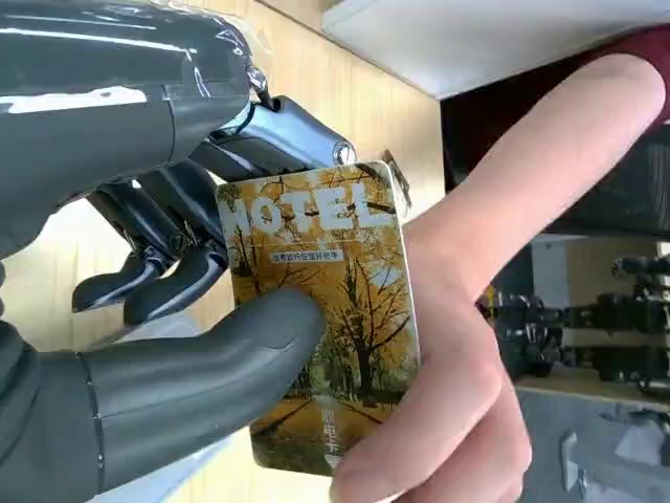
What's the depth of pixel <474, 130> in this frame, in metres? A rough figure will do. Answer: 0.57
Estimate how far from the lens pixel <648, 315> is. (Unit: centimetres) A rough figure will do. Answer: 147
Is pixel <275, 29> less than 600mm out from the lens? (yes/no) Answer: Yes.
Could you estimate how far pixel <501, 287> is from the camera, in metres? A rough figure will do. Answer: 1.90
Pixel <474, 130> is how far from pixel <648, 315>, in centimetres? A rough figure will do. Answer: 128
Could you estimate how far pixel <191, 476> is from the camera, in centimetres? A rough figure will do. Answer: 23
